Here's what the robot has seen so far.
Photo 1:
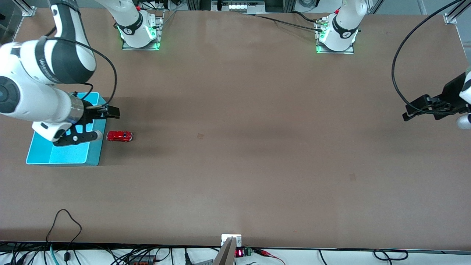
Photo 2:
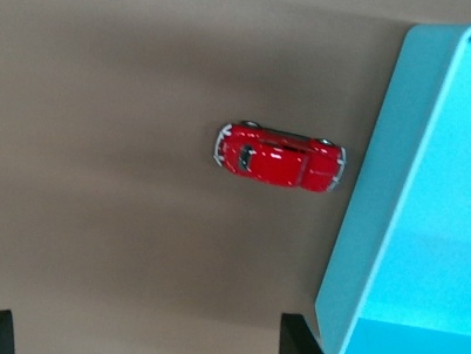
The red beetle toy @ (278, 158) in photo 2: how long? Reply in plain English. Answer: 4.6 inches end to end.
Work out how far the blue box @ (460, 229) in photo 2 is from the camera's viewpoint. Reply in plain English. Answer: I'd estimate 17.3 inches.
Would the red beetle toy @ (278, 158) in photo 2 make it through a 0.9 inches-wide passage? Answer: no
